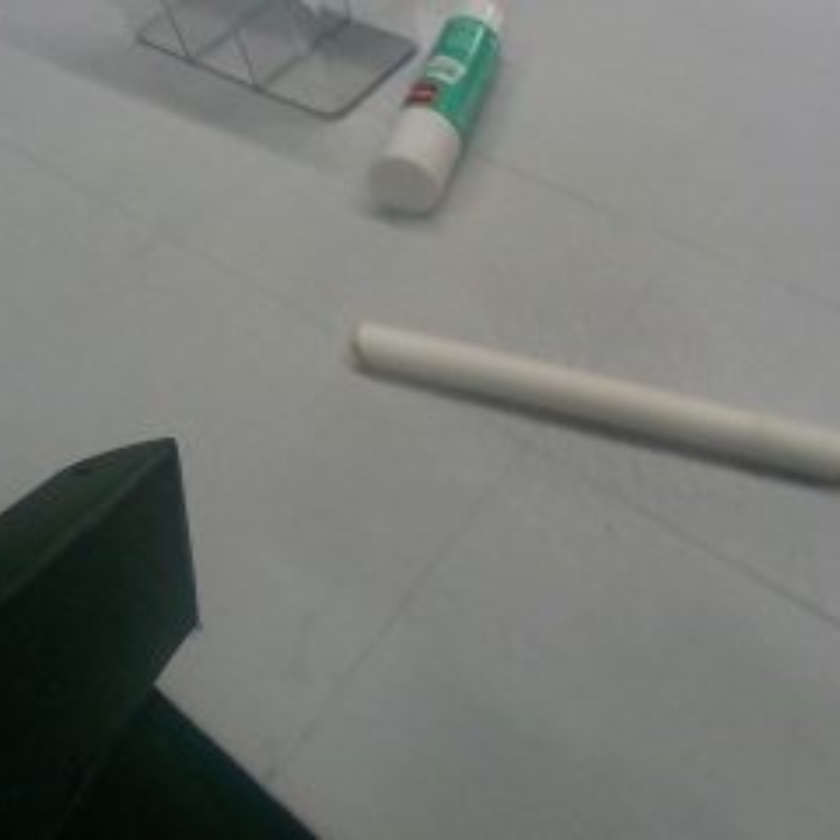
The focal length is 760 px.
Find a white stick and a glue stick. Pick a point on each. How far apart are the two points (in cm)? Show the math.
White stick: at (810, 449), depth ≈ 20.1 cm
Glue stick: at (411, 166), depth ≈ 25.2 cm
Difference across the image ≈ 14.4 cm
Depth difference = 25.2 − 20.1 = 5.1 cm
Straight-line distance = √(difference across the image² + depth difference²) = √(14.4² + 5.1²) = 15.3 cm
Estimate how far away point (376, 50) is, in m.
0.324
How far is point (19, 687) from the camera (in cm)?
6.0
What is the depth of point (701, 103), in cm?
29.1
